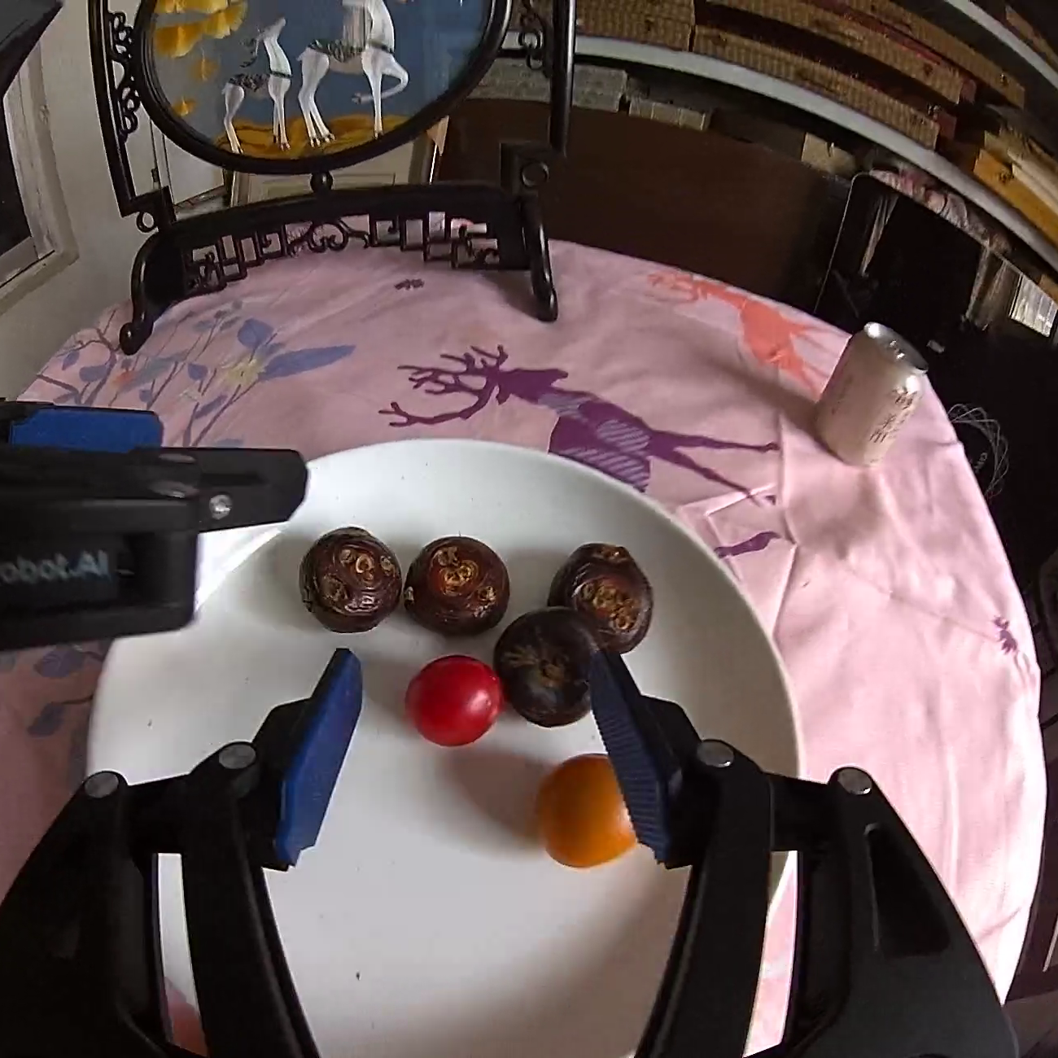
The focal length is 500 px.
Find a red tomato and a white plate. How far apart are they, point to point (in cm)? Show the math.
Red tomato: pixel (454, 701), depth ≈ 14.8 cm
White plate: pixel (454, 920), depth ≈ 12.8 cm
Gap in the image plane ≈ 7.6 cm
Depth gap = 14.8 - 12.8 = 2.0 cm
Straight-line distance = √(gap in the image plane² + depth gap²) = √(7.6² + 2.0²) = 7.9 cm
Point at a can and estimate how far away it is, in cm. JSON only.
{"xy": [873, 395], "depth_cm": 23.8}
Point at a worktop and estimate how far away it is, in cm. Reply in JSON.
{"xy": [894, 611], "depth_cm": 19.9}
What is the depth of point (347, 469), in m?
0.21
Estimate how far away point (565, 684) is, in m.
0.16
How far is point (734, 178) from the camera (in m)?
0.68
